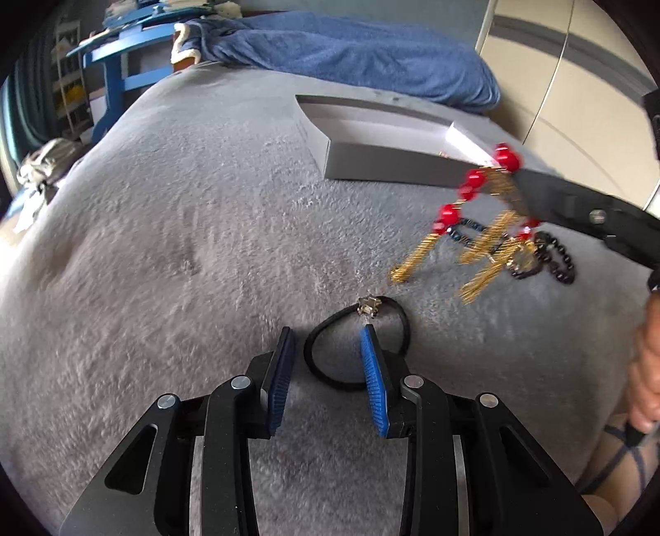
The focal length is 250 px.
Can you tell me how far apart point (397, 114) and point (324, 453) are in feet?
1.398

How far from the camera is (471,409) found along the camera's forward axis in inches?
2.37

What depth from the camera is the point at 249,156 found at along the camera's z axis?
21.6 cm

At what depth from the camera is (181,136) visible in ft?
0.743

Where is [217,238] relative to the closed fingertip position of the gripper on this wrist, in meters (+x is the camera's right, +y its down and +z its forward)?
(-0.070, -0.056, 0.015)

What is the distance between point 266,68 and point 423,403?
1011 mm

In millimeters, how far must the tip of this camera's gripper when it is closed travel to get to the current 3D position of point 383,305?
34

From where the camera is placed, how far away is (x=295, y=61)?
26.55 inches

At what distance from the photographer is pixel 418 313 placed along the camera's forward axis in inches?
5.28

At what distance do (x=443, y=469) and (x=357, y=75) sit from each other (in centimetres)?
103.5

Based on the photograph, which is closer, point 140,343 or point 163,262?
point 140,343

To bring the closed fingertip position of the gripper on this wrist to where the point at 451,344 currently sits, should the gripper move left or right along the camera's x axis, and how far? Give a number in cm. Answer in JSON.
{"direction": "right", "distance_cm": 6.6}

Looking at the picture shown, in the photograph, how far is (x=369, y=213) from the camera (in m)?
0.187

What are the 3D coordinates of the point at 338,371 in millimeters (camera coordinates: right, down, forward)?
(4, 44, 106)

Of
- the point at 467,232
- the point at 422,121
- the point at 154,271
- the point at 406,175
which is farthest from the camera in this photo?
the point at 422,121

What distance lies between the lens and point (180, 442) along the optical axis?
2.08 inches

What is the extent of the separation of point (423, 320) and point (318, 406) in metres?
0.073

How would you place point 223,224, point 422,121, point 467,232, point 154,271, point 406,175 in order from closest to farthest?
point 154,271 < point 223,224 < point 467,232 < point 406,175 < point 422,121

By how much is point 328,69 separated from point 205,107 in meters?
0.642

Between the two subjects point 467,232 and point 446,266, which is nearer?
point 446,266

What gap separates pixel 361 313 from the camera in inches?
5.06

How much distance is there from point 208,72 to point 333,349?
782 mm

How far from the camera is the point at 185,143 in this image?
21.7 centimetres

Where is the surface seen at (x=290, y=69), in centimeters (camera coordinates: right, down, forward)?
(-14.1, -72.1, 68.7)

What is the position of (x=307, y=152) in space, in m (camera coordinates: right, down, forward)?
(-0.023, -0.120, 0.236)

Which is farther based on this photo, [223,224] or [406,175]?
[406,175]

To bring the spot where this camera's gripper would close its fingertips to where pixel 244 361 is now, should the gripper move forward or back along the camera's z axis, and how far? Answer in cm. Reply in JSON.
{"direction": "back", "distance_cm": 2.8}
